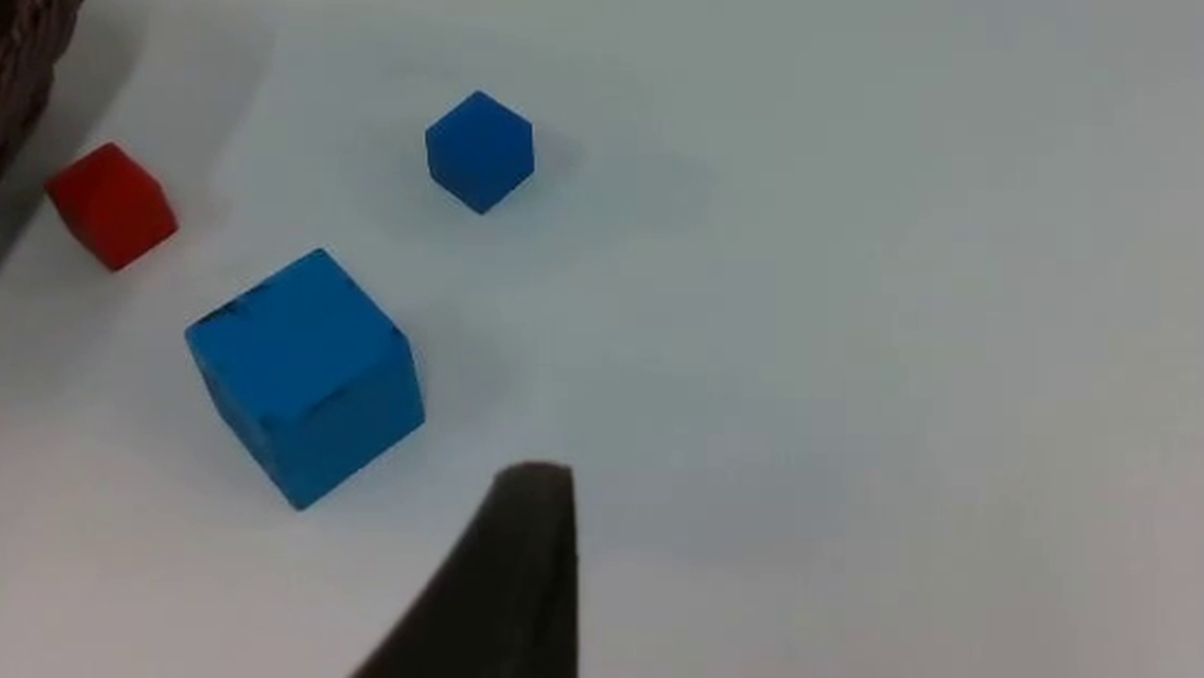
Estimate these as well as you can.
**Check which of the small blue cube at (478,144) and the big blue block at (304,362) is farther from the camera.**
The small blue cube

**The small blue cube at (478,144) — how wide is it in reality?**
1.6 inches

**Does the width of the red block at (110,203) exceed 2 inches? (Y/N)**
N

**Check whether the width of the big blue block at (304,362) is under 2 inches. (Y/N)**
N

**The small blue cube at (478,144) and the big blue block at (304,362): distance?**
4.6 inches

